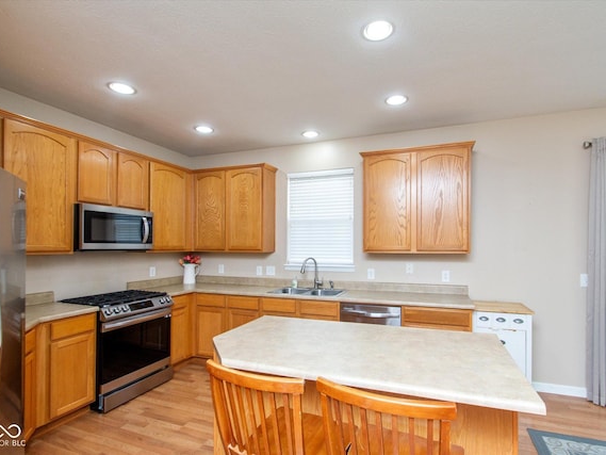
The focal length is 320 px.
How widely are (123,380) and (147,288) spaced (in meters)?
1.19

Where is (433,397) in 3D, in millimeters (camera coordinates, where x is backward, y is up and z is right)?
(-1100, -592, 457)

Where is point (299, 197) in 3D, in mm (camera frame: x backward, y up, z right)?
(-4126, 384, -34)

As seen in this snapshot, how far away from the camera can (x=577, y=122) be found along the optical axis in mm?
2922

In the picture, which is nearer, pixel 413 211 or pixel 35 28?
pixel 35 28

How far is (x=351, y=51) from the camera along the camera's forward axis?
2044 millimetres

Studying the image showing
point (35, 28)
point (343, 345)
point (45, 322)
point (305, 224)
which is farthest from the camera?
point (305, 224)

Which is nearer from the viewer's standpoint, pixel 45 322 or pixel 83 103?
pixel 45 322

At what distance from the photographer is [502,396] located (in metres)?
1.04

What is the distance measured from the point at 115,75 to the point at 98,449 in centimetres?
264

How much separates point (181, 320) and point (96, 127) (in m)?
2.22

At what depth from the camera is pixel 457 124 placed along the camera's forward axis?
3.28 metres

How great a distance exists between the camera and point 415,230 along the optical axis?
3190mm

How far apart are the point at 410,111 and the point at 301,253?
6.78 ft

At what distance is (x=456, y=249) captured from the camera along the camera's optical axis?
10.0 feet

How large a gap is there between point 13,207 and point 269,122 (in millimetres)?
2231

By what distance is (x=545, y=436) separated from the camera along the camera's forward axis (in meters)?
2.27

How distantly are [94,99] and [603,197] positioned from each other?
4.52 m

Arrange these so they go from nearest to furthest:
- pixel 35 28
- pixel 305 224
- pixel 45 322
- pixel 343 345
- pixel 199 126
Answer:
pixel 343 345
pixel 35 28
pixel 45 322
pixel 199 126
pixel 305 224

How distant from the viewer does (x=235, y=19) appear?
1.79m

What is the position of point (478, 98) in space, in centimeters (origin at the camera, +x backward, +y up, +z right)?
(-268, 110, 150)

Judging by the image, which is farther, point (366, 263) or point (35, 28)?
point (366, 263)

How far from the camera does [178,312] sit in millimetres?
3627
